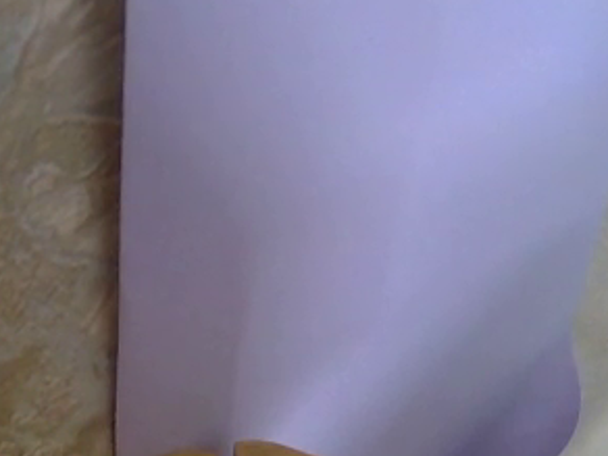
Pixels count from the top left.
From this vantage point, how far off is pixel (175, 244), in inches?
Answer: 2.9 inches
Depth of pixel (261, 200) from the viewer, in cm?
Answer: 7.8 centimeters
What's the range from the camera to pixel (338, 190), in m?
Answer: 0.087 meters
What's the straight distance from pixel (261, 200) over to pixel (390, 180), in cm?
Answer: 2.0 centimeters
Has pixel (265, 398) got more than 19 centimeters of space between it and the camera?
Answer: no
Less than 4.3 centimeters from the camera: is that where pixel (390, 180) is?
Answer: no
